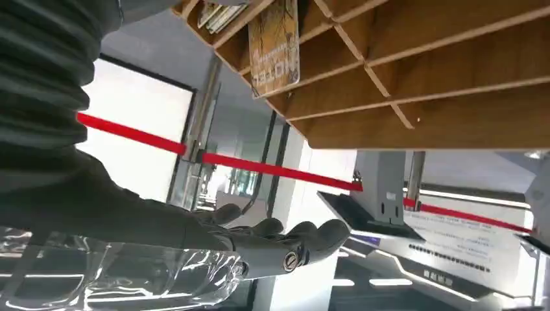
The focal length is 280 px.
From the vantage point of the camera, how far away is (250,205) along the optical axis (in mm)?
1452

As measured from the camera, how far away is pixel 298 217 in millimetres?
3266

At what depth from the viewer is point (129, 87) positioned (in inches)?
102.85

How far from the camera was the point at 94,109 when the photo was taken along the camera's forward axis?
2495 millimetres

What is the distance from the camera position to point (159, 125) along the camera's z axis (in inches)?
107.79

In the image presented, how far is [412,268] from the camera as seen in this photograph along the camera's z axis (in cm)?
652.2

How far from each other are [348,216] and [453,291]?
6360 millimetres

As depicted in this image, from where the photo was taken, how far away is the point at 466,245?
19.351 ft

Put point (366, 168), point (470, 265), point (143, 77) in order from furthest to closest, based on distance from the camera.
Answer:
point (470, 265) → point (143, 77) → point (366, 168)

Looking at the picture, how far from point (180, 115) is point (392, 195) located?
2225 millimetres

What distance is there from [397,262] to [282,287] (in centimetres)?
474.6

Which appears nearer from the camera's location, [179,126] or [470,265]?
[179,126]

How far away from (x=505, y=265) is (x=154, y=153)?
6.596m

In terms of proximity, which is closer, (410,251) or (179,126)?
(179,126)

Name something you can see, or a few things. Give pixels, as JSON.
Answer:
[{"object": "card", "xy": [274, 44]}]

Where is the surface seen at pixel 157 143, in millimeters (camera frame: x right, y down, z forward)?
(-473, -57, 1117)

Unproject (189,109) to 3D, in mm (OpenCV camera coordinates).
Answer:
(-887, -491, 2867)

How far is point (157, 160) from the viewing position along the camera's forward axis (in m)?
2.864
